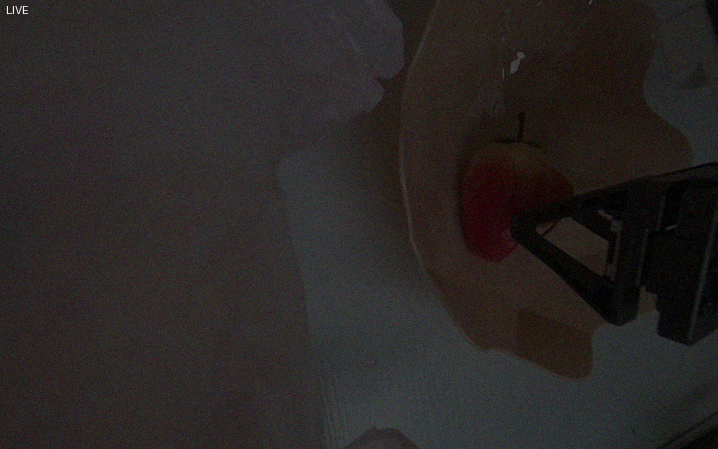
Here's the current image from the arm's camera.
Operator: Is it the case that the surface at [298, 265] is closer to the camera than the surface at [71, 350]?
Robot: No
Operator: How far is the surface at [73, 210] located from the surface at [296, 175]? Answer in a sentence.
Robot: Taking depth into account, the surface at [73, 210] and the surface at [296, 175] are 12.7 centimetres apart.
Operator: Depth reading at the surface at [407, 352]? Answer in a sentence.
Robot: The distance between the lens and the surface at [407, 352] is 33.7 centimetres.
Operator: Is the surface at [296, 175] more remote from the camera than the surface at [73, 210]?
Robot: Yes
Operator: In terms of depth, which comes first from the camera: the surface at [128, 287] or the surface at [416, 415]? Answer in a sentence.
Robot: Between the surface at [128, 287] and the surface at [416, 415], the one that comes first in depth is the surface at [128, 287].
